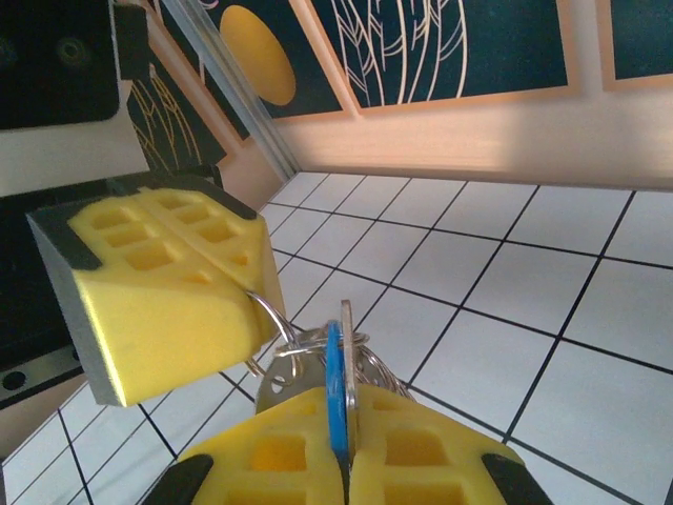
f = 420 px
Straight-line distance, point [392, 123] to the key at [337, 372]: 24.2 inches.
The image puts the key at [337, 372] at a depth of 2.6 inches.
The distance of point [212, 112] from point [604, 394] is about 29.8 inches.
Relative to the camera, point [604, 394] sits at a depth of 12.4 inches.
